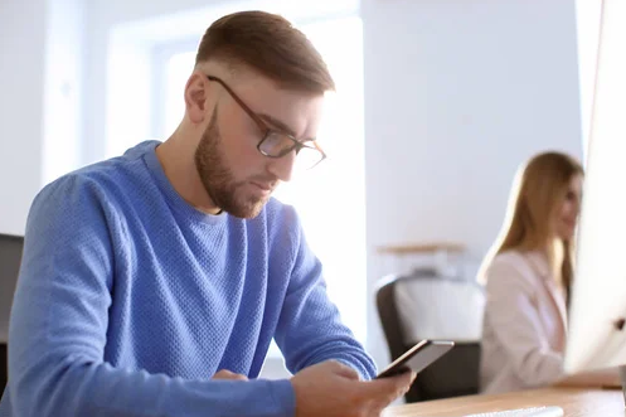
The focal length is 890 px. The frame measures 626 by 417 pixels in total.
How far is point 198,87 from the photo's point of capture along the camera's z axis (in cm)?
134

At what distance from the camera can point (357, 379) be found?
1.01 m

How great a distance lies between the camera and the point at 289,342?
1487mm

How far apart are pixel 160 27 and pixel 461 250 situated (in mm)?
2301

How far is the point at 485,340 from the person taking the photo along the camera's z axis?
241 centimetres

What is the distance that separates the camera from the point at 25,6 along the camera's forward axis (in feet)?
16.4

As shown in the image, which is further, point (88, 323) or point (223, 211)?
point (223, 211)

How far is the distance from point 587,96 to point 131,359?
124 inches

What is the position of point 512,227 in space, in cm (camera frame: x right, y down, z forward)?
(60, 6, 268)

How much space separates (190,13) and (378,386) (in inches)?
164

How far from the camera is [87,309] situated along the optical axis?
1041 mm

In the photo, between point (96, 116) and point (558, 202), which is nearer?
point (558, 202)

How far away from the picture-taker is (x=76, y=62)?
510cm

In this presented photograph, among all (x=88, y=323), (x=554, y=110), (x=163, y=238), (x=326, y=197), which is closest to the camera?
(x=88, y=323)

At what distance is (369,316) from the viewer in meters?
4.20

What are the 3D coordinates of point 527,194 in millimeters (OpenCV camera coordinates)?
(650, -42, 2684)

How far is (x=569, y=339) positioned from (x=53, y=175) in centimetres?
453

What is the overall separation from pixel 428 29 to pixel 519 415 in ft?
10.7

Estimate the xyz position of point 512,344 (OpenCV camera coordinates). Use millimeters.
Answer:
(514, 351, 2288)

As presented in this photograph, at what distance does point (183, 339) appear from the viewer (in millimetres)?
1248

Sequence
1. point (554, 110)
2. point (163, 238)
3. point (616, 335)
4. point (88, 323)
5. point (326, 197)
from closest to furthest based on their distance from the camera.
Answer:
point (616, 335)
point (88, 323)
point (163, 238)
point (554, 110)
point (326, 197)

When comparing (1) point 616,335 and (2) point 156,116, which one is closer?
(1) point 616,335

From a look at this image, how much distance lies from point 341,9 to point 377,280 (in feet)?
5.09
